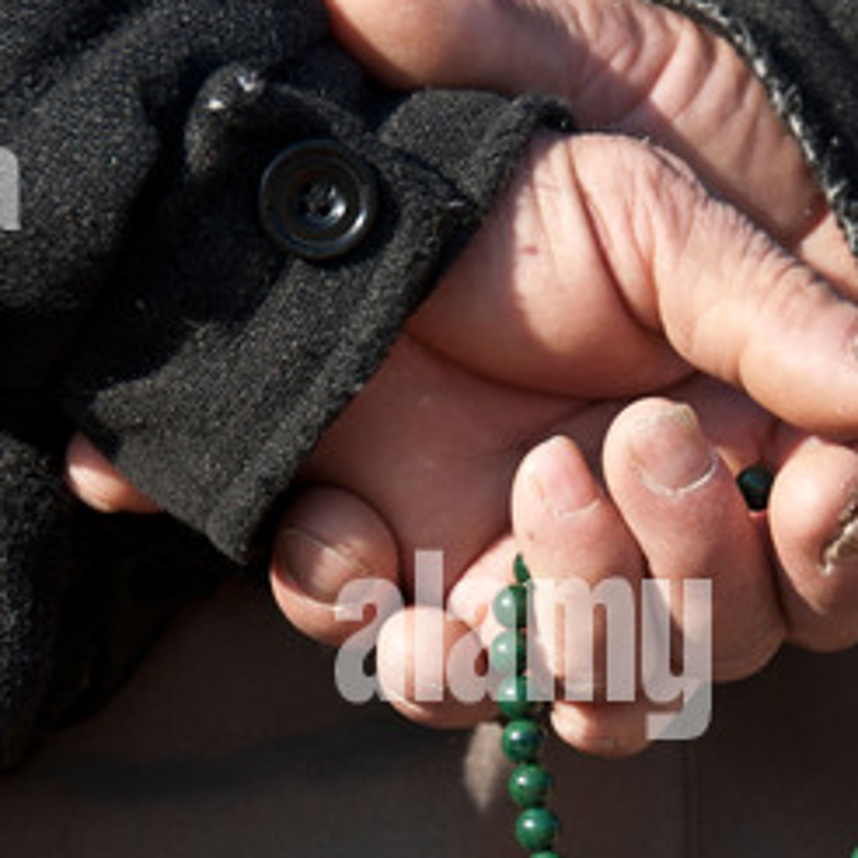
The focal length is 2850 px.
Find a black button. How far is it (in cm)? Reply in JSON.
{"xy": [319, 200], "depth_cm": 52.2}
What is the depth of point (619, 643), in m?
0.527
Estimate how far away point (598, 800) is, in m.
0.599
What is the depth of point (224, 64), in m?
0.526
